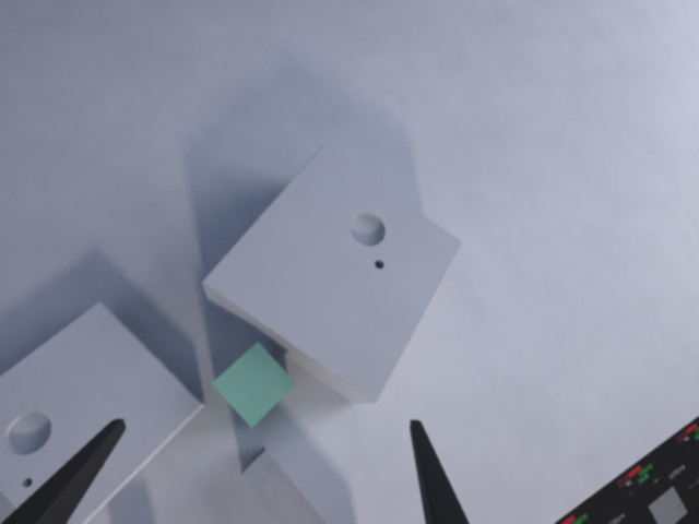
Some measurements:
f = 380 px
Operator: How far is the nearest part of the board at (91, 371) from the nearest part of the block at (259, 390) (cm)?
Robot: 1.2 centimeters
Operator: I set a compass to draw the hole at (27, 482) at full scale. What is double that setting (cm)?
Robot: 0.4 centimeters
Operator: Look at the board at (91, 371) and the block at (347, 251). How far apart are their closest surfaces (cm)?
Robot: 4.6 centimeters
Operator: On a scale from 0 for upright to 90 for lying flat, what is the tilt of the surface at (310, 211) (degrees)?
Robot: 90 degrees
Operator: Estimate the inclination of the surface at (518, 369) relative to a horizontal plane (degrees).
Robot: 0 degrees
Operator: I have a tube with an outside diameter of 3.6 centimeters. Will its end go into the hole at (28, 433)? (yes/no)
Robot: no
